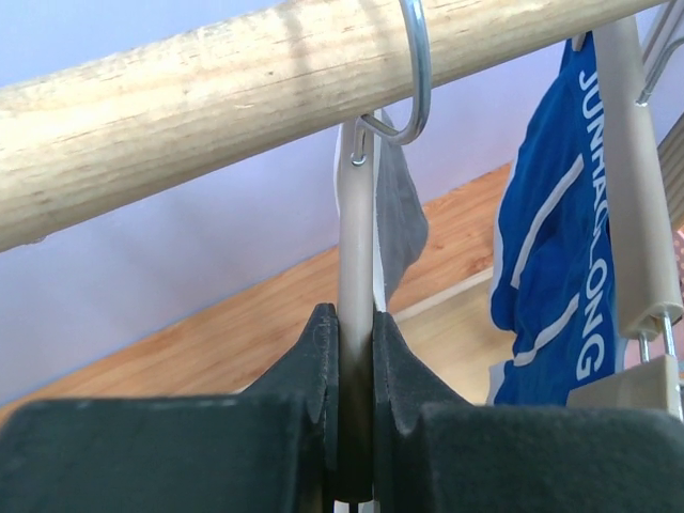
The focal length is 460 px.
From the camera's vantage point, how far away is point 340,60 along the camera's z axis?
0.093 meters

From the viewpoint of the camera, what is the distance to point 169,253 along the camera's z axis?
59.6 cm

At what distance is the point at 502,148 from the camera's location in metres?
0.783

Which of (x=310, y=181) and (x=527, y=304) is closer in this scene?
(x=527, y=304)

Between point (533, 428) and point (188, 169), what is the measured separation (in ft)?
0.270

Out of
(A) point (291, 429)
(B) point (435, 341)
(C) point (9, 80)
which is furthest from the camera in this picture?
(B) point (435, 341)

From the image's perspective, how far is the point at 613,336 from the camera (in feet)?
0.538

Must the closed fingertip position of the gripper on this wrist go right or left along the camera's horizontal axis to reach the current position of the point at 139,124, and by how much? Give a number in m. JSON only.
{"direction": "left", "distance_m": 0.043}

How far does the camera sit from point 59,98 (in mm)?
83

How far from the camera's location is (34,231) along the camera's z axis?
90 millimetres

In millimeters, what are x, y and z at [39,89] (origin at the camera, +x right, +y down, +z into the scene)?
(-54, -30, 84)

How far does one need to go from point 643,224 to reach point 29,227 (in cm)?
17.7

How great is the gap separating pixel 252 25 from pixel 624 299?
0.475 feet

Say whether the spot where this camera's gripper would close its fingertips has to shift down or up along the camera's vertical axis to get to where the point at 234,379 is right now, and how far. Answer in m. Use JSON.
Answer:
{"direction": "down", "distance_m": 0.151}

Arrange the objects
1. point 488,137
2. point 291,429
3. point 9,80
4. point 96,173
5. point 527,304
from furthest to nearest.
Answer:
point 488,137 > point 9,80 > point 527,304 > point 96,173 > point 291,429

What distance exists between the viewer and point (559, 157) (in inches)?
11.00

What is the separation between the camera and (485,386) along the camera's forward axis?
0.602 m

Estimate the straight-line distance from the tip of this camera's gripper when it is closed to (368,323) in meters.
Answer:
0.028

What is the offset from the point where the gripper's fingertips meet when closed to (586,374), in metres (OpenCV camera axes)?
(0.091, 0.027, 0.029)

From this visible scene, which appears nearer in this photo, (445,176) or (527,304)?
(527,304)

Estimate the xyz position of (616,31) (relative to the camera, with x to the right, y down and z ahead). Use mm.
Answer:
(130, -107, 212)

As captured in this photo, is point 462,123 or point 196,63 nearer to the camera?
point 196,63

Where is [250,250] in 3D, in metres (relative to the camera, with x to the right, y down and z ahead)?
(-0.129, -0.008, 0.667)

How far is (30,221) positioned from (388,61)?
76 mm

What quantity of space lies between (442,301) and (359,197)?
522 millimetres

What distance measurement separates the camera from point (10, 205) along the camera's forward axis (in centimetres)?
8.4

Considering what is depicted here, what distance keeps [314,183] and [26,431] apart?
605 mm
